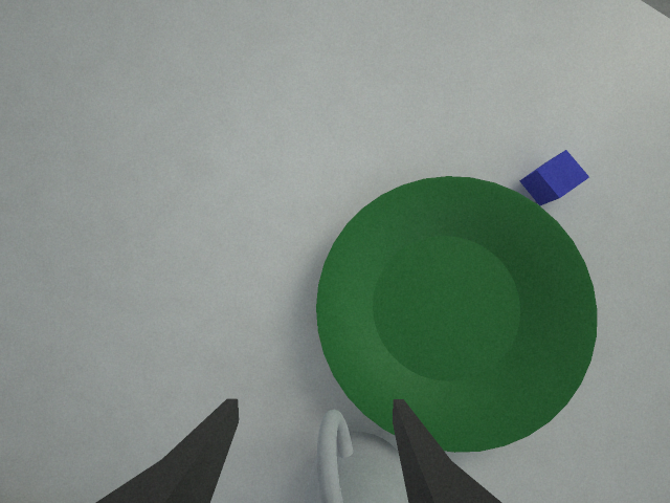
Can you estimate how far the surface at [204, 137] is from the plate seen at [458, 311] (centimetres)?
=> 24.2
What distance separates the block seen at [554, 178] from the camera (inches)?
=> 8.1
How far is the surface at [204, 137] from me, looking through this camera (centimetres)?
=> 25.7
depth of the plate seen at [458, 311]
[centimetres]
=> 22.4
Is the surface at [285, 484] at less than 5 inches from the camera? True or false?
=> false
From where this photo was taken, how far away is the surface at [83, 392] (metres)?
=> 0.250
